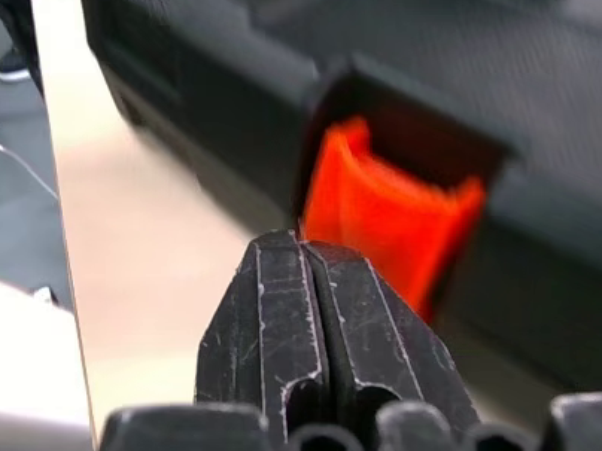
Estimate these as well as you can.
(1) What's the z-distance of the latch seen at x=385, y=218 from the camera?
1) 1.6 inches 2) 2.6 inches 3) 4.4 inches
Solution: 3
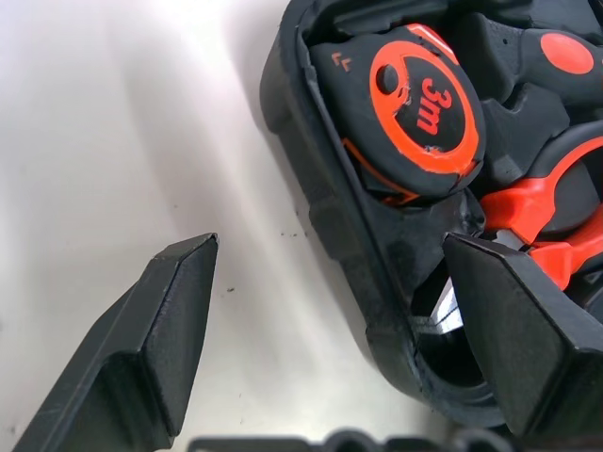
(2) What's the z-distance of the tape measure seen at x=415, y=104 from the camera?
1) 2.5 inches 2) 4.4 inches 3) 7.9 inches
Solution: 2
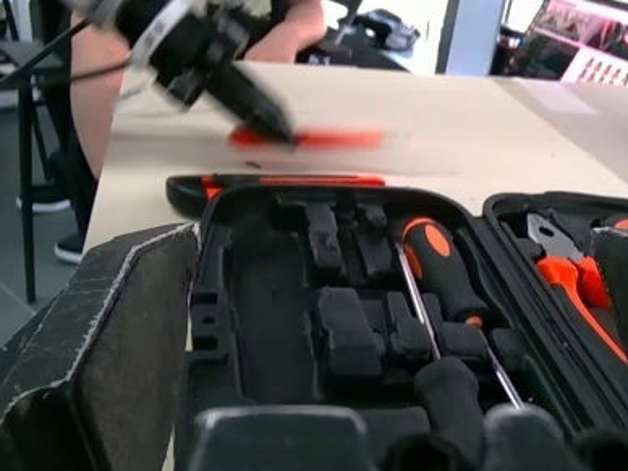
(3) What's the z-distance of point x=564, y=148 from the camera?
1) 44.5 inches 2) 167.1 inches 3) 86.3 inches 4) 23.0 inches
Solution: 4
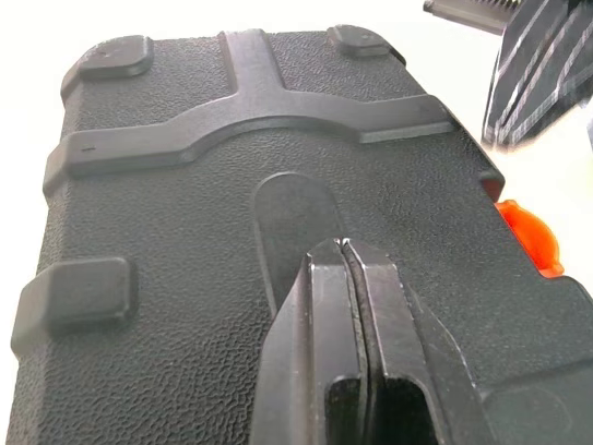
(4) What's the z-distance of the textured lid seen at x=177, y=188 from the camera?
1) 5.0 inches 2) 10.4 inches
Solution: 1
